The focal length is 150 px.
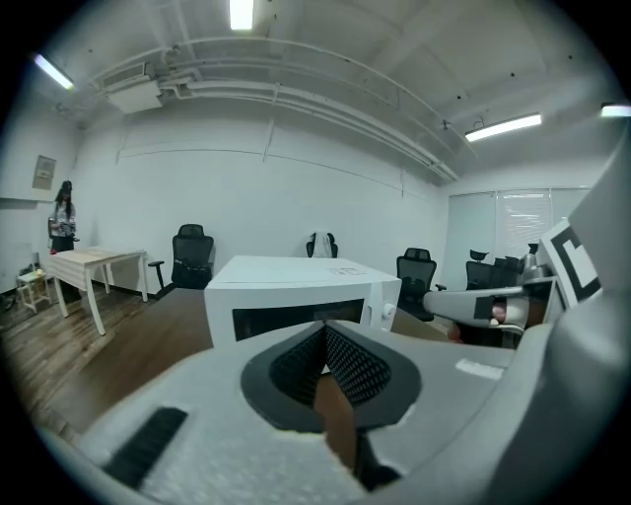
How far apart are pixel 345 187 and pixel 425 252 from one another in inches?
57.74

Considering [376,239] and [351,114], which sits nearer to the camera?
[351,114]

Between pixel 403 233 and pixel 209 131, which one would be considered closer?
pixel 209 131

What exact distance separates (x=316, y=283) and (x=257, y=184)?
1.922 meters

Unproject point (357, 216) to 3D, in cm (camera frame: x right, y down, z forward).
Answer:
(60.4, -53.5, 227.2)

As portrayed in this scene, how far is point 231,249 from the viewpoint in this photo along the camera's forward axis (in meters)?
1.761

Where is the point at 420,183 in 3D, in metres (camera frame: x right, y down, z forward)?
(2.187, -1.437, 2.698)

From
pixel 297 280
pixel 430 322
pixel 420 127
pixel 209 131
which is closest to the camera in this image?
pixel 297 280

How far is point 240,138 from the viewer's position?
1.615 metres

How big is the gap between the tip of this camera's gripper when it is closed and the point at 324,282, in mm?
193

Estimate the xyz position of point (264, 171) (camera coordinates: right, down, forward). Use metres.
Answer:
(-0.721, -1.057, 1.784)

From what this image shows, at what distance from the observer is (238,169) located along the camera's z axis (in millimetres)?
1671

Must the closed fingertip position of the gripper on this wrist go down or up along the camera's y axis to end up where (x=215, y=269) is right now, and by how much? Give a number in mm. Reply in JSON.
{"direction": "down", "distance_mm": 200}

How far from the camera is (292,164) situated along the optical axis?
1.883m

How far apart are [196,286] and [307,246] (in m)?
1.422

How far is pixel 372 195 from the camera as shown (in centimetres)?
232.6

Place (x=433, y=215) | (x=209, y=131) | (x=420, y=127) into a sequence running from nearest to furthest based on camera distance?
(x=209, y=131)
(x=420, y=127)
(x=433, y=215)

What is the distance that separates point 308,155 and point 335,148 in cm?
48.3

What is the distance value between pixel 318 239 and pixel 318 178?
0.894m

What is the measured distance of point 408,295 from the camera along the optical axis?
5.449 feet

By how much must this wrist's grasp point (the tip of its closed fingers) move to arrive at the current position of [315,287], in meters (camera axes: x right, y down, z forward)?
(-0.014, 0.016, 0.165)

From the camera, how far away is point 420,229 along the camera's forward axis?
278.0cm

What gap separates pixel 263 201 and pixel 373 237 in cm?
177.4

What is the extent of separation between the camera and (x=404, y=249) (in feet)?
8.767

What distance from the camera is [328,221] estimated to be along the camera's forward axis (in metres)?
2.130

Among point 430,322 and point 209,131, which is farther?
point 430,322

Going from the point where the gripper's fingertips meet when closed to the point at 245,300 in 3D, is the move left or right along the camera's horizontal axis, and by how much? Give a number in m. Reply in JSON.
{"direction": "left", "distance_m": 0.127}
